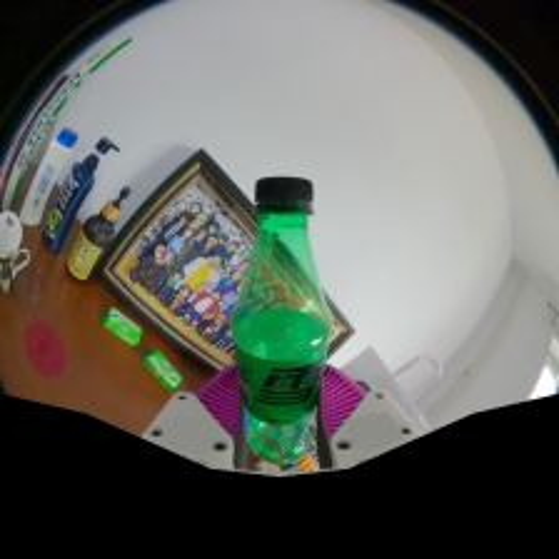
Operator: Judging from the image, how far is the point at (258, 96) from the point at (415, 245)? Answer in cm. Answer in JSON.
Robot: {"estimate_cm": 65.3}
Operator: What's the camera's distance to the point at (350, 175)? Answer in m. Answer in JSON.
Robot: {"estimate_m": 0.499}
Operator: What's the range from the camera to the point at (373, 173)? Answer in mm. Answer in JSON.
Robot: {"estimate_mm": 508}
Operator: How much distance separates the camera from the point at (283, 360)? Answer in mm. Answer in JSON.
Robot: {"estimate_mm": 92}
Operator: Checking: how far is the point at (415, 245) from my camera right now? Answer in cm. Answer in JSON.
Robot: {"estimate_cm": 63.0}
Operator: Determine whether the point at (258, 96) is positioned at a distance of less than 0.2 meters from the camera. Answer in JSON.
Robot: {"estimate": false}
